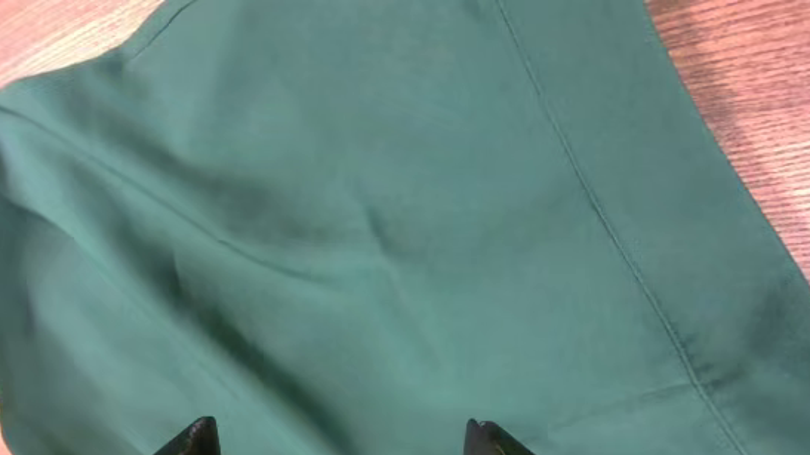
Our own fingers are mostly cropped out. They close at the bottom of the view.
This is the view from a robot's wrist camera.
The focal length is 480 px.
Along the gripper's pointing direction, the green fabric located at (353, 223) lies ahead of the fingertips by 14.2 centimetres.
